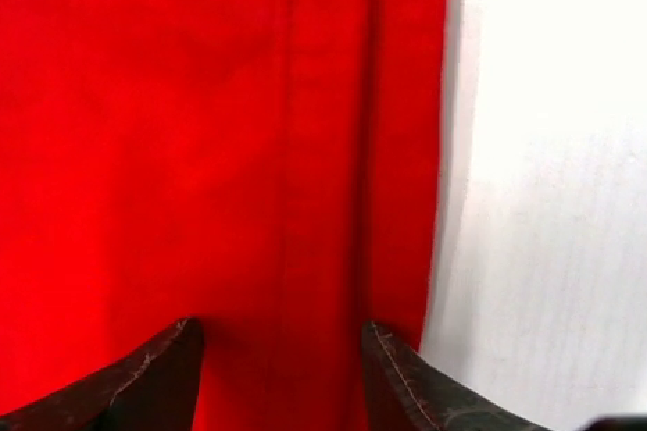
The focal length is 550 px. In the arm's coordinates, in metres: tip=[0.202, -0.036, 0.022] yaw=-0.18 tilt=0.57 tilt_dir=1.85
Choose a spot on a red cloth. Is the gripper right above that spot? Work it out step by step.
Red cloth: pixel (74, 143)
Where the gripper would land: (279, 335)
Error right in the image: about -0.060 m
Error up in the image: about 0.049 m
Image right, in the arm's axes = (cos(yaw), sin(yaw)) = (cos(-0.18), sin(-0.18)) = (0.984, -0.179)
Image up, in the arm's axes = (-sin(yaw), cos(yaw)) = (0.179, 0.984)
Move = error right * image right + error up * image up = -0.060 * (0.984, -0.179) + 0.049 * (0.179, 0.984) = (-0.050, 0.059) m
New position = tip + move = (0.202, -0.036) + (-0.050, 0.059) = (0.152, 0.023) m
Distance to move = sqrt((-0.050)^2 + 0.059^2) = 0.077 m
Lined up (within 0.02 m)? 0.077 >= 0.02, so no
